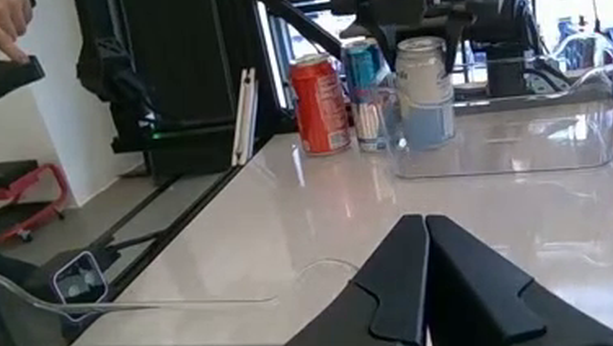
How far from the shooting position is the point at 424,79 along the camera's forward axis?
550 mm

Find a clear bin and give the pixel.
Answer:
(533, 144)

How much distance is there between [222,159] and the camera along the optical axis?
0.855m

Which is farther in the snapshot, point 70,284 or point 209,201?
point 209,201

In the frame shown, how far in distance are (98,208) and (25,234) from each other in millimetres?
352

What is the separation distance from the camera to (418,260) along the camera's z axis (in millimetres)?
81

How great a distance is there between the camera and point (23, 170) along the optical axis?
2943 mm

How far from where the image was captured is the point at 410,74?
1.813 feet

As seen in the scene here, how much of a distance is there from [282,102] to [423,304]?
0.791 m

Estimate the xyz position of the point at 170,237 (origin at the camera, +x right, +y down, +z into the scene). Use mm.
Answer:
(-140, 67, 585)

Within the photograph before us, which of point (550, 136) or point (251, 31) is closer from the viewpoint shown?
point (550, 136)

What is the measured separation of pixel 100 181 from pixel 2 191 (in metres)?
0.466

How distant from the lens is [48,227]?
2.925m

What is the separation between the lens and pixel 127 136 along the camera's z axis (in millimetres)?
949

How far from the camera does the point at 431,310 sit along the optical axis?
86mm

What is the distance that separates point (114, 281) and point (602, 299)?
411 mm

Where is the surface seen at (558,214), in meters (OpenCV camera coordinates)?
(0.221, 0.037, 0.439)

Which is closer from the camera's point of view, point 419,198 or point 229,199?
point 419,198
